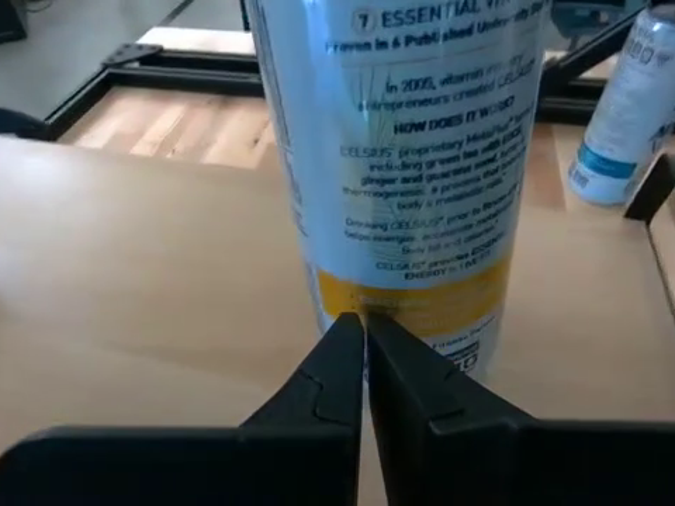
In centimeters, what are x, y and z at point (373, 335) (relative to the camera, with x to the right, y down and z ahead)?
(0.7, 1.7, 9.2)

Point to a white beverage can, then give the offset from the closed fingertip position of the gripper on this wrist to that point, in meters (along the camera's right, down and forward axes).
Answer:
(411, 155), offset (0.007, -0.038, -0.027)

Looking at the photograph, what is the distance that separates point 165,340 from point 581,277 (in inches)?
6.18

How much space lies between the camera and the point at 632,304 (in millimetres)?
167

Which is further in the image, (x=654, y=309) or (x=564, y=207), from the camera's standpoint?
(x=564, y=207)

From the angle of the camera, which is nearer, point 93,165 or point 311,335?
point 311,335

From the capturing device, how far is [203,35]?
0.663 meters

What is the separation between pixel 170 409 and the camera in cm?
14.2

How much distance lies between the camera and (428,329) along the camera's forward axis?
0.361ft

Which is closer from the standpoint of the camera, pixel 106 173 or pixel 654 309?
pixel 654 309

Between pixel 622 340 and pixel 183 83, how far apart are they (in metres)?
0.558

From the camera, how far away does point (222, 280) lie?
178mm

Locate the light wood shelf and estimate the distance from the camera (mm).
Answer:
[80,253], 188 mm

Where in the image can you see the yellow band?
[411,287]

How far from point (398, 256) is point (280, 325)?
79 millimetres

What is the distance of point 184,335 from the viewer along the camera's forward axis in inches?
6.32

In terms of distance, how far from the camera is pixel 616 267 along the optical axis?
17.9cm

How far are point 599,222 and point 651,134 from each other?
0.224 metres

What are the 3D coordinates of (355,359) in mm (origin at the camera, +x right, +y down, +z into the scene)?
(3, 18, 79)

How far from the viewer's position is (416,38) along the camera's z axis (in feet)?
0.232
